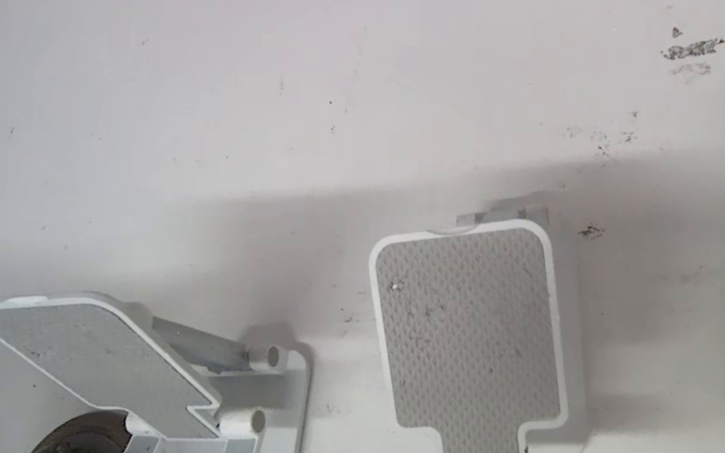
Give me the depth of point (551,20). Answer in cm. About 34.6 centimetres from the camera.
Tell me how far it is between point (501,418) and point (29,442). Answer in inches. Approximately 11.5 inches.
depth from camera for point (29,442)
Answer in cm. Somewhere near 37.5 centimetres.
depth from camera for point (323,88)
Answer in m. Roughly 0.400 metres.
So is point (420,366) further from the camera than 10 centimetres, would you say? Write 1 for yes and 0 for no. 1
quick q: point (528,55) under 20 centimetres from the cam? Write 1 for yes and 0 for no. 0
